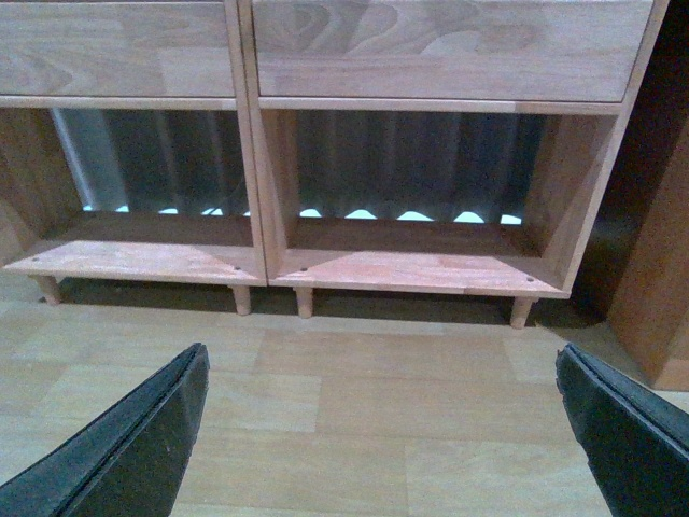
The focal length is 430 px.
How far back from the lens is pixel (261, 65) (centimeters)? It's roughly 66.9 centimetres from the lens.
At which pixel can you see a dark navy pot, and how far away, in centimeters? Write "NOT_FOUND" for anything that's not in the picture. NOT_FOUND
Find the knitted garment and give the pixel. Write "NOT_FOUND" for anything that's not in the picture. NOT_FOUND
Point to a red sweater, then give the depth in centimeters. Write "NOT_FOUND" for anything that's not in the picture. NOT_FOUND
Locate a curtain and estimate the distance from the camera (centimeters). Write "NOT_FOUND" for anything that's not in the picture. (420, 162), 103.2 centimetres
